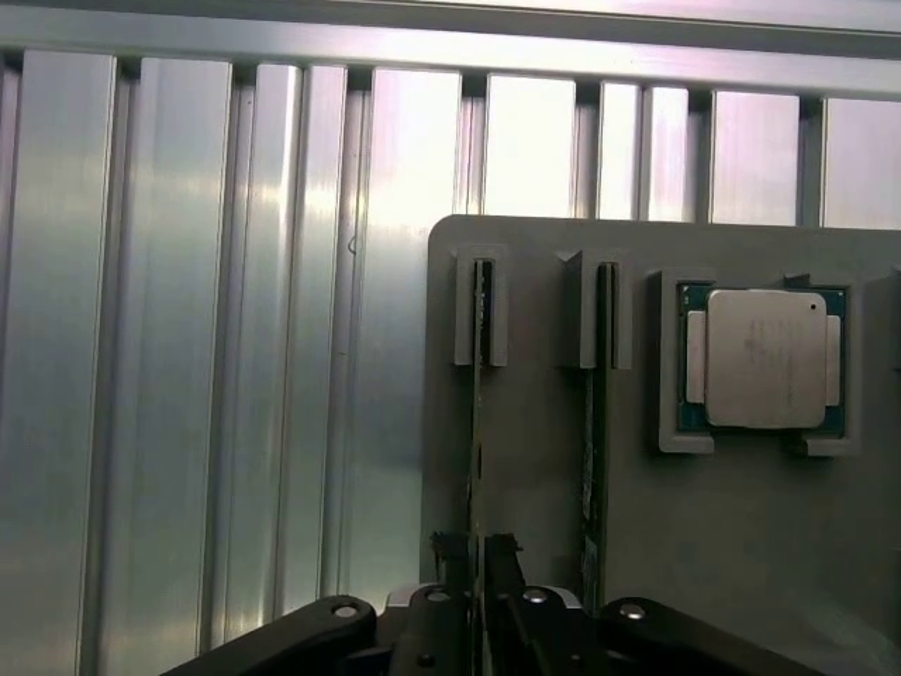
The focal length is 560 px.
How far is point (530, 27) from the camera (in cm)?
19.3
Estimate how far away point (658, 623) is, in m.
0.097
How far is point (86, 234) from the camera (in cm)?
18.7
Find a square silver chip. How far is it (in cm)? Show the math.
Location: (765, 369)
Edges: (766, 290), (766, 428)
Apparent span = 428 - 290 = 138 px
Real span ≈ 4.3 cm
Distance = focal length × real span / apparent span = 560 × 4.3 / 138 = 17.4 cm
